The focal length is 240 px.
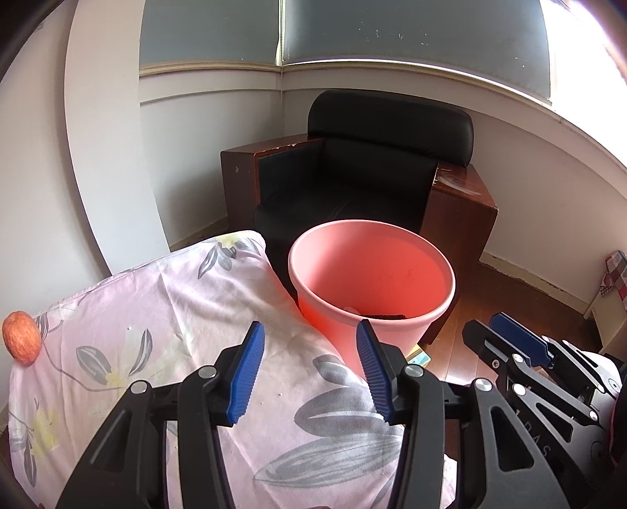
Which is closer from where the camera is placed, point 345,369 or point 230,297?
point 345,369

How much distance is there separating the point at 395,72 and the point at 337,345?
1273 millimetres

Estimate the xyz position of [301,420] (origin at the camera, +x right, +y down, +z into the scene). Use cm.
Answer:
(-0.8, 13.5, 18.0)

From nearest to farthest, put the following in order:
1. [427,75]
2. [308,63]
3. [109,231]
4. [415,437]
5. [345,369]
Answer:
[415,437] → [345,369] → [109,231] → [427,75] → [308,63]

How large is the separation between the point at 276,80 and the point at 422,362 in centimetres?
160.5

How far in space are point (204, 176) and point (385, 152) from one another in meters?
0.917

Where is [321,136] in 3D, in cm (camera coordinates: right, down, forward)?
(5.1, -64.0, 107.5)

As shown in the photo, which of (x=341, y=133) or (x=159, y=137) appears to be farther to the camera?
(x=341, y=133)

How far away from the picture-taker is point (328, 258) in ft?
1.322

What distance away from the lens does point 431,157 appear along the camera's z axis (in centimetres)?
87.2

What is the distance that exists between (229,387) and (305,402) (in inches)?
5.91

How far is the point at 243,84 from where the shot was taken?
1015 mm

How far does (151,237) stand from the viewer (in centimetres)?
78.3

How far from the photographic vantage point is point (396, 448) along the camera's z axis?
0.147 metres

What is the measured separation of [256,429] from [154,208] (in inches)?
34.28

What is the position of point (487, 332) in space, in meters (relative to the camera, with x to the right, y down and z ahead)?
(0.108, 0.041, 0.115)

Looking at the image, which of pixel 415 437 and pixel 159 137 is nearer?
pixel 415 437

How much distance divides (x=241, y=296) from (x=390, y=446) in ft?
0.761

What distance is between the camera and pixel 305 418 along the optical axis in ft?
0.593

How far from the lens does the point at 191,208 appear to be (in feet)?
3.786

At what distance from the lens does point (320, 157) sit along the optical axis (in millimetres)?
1067

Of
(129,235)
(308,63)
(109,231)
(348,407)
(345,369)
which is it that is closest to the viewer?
(348,407)

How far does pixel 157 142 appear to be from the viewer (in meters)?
0.823
